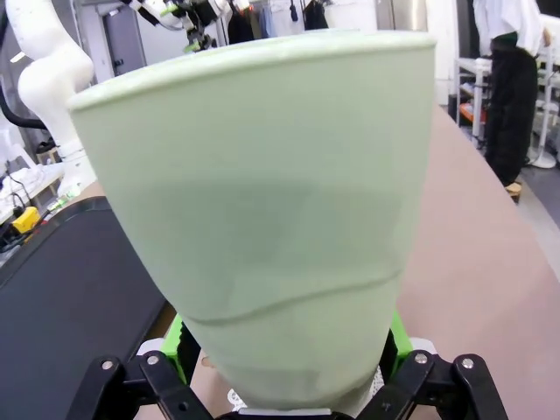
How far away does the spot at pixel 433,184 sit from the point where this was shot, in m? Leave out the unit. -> 0.299
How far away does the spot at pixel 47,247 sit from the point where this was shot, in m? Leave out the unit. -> 0.305
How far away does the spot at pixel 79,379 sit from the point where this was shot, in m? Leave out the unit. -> 0.158
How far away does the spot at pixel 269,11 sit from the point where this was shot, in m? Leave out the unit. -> 3.075
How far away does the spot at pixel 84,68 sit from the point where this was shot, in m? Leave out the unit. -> 0.563
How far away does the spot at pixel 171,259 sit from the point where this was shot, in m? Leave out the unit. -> 0.068
